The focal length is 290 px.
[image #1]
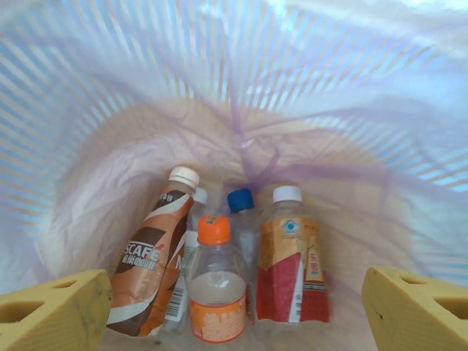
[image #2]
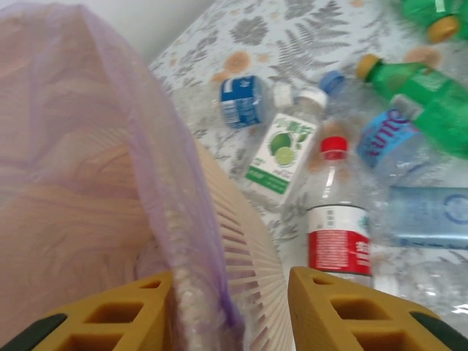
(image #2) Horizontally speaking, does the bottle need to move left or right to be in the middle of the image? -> left
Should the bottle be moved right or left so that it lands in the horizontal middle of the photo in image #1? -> right
